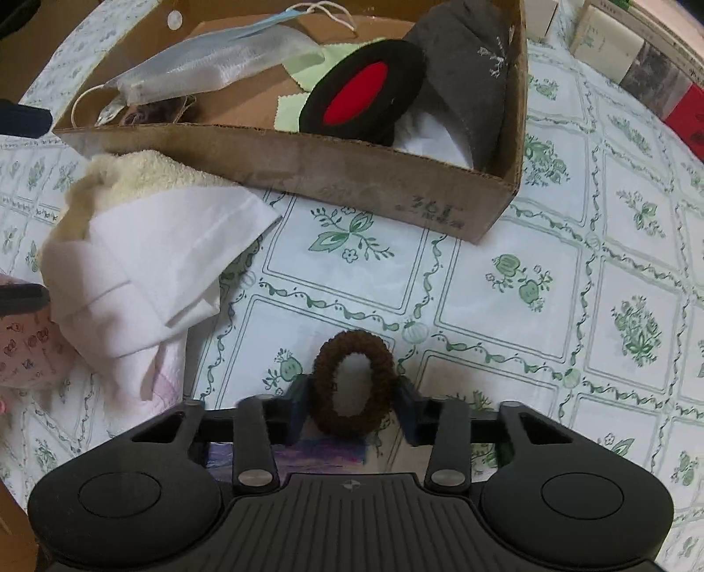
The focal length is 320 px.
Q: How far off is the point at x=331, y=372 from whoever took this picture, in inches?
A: 6.4 in.
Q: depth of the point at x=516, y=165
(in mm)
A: 113 mm.
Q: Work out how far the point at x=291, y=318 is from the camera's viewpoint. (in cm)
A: 17.6 cm.
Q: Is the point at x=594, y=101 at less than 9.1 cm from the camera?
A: No.
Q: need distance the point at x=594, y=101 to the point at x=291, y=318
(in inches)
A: 11.8 in.
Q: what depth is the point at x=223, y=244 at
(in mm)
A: 161 mm.
